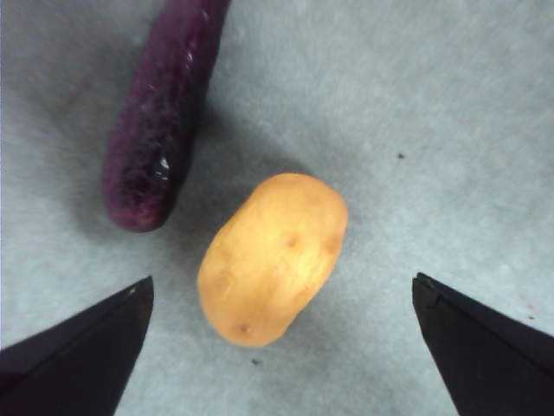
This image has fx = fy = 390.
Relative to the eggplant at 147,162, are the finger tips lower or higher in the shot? lower
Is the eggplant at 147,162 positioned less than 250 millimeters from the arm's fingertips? yes
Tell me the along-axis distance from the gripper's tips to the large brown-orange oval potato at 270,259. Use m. 0.047 meters
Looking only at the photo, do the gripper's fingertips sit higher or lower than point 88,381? higher
